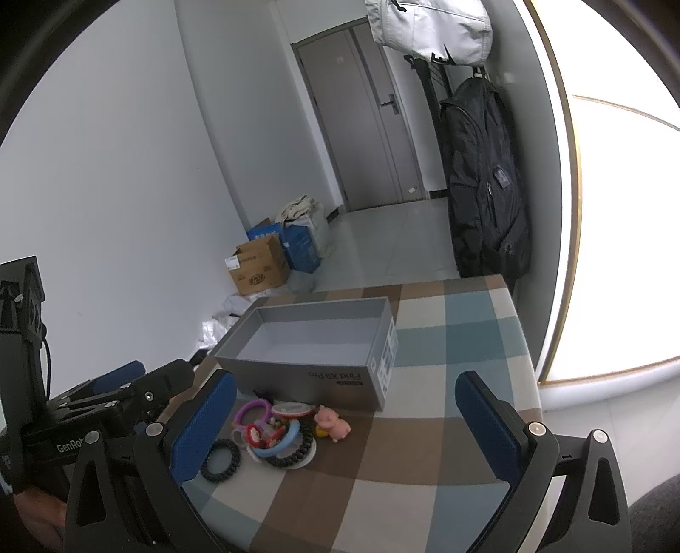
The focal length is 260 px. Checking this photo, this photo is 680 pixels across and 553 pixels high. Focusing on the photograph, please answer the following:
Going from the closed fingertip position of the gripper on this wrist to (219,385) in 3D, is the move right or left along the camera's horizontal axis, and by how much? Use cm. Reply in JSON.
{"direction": "left", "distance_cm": 4.9}

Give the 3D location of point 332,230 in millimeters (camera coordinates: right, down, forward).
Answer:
(-123, -570, 2242)

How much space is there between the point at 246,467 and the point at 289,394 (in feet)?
0.295

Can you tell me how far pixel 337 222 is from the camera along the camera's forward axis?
7.998ft

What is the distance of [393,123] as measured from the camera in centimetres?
200.8

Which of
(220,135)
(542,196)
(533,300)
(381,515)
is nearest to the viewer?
(381,515)

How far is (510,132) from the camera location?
0.340m

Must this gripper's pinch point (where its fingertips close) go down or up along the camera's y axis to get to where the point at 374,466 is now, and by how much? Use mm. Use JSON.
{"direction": "down", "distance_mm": 99}

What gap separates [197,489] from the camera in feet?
0.573

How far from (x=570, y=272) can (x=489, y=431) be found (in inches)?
14.91

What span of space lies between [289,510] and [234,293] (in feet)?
4.283

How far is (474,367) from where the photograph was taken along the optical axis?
0.227 metres

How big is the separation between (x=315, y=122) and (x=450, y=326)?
258.5 cm

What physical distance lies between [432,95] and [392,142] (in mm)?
1555

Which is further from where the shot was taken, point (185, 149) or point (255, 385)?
point (185, 149)

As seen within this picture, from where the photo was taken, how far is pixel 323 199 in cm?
238.8

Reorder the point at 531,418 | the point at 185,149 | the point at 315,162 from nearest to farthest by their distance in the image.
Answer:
the point at 531,418
the point at 185,149
the point at 315,162

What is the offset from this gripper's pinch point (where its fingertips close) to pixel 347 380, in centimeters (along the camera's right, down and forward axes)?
(-0.1, 3.3, 7.9)

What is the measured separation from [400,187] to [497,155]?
217.3 centimetres

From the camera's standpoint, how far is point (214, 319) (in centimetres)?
111.4

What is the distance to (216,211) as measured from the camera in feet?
3.963

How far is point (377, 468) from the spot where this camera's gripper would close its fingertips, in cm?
11.1

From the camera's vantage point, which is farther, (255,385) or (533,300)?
(533,300)

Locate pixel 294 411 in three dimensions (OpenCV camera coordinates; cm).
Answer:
(-4.9, 10.8, 22.4)

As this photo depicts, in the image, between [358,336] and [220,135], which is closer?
[358,336]

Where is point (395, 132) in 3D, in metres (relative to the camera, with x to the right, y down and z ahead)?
(0.442, -1.502, 2.059)

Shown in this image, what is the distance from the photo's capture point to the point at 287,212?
1517 millimetres
